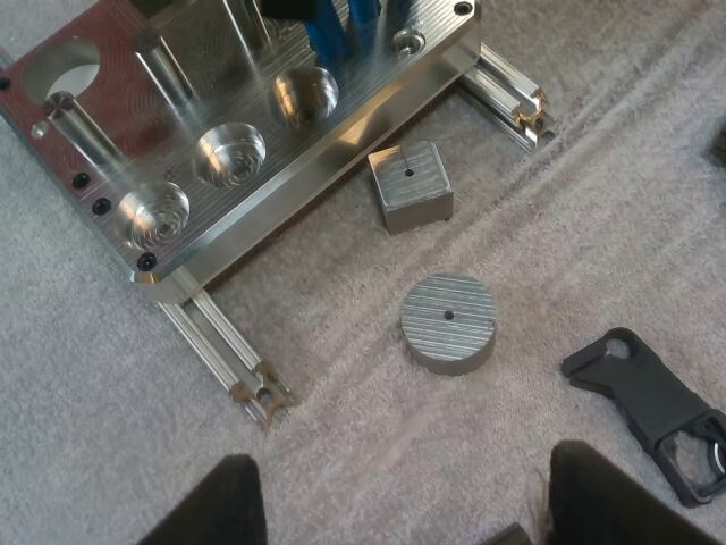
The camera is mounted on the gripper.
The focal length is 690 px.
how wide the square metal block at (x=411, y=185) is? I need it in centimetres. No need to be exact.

Close to 4 cm.

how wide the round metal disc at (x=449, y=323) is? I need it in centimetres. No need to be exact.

Close to 5 cm.

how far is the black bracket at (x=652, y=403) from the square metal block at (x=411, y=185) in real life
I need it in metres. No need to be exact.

Roughly 0.17 m.

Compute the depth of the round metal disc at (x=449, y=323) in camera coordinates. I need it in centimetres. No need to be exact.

Depth: 36 cm.

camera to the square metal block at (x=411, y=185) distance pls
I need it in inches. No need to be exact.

Estimated at 15 in.

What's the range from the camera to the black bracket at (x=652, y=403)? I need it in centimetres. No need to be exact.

Maybe 34 cm.

